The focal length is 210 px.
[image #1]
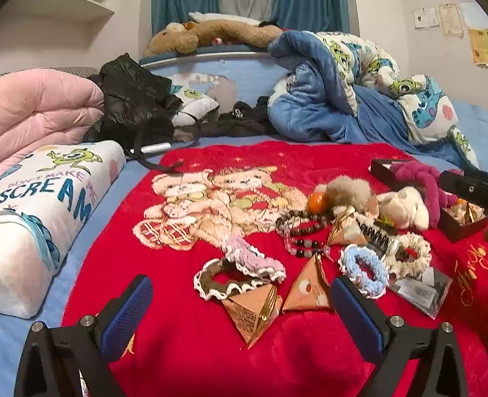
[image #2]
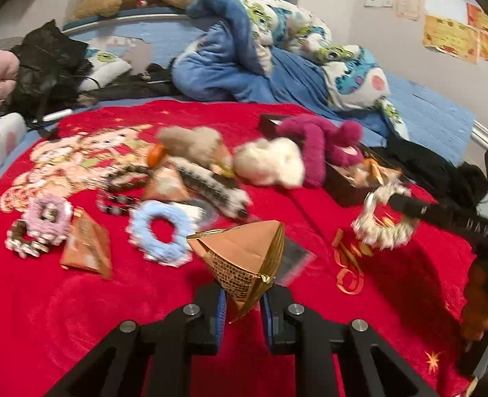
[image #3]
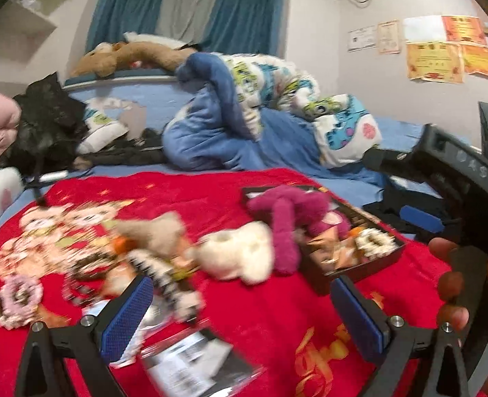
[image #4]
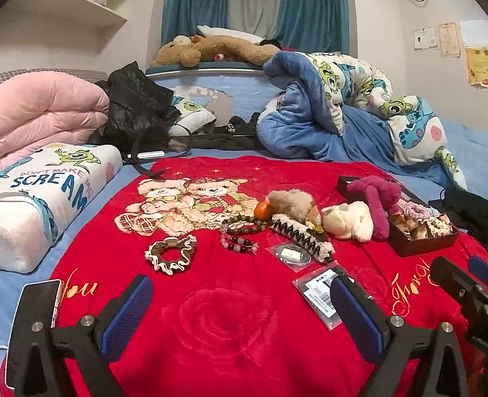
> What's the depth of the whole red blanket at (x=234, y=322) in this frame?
0.19 m.
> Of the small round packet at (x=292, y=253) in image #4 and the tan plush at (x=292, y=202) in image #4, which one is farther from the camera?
The tan plush.
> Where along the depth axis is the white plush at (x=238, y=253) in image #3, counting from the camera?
0.24 m.
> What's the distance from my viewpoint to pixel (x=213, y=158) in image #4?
0.73 m.
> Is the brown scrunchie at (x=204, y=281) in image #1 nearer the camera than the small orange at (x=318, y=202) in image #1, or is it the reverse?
The brown scrunchie.
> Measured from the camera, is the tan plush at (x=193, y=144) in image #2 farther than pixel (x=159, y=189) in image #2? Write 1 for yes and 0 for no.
1
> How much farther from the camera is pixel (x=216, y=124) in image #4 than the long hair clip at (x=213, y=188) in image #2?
1.09 m.
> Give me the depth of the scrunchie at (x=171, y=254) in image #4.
0.27 m.
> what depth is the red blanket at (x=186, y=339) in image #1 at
0.14 m.
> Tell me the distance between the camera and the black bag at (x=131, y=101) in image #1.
0.70 m.
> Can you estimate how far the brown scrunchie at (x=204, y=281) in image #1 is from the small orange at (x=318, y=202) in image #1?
0.21 m.
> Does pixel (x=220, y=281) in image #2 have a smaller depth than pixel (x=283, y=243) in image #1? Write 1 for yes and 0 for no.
1
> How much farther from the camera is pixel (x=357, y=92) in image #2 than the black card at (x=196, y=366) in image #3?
0.67 m.
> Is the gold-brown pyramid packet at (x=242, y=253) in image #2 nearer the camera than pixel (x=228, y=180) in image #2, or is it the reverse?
The gold-brown pyramid packet at (x=242, y=253) in image #2.
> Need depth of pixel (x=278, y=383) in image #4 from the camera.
0.12 m.
